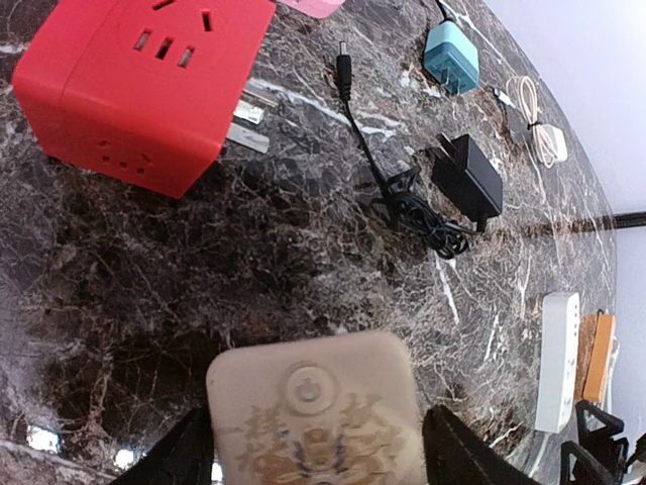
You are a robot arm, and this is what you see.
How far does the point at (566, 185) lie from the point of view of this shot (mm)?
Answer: Depth: 390 mm.
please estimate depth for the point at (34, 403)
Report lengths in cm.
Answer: Estimated at 9.1 cm.
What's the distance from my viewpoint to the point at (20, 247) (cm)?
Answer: That's 9.5 cm.
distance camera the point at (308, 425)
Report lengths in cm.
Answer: I'd estimate 8.0 cm.
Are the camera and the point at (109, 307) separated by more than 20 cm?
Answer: No.
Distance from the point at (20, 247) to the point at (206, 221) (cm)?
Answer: Just about 7.6 cm.
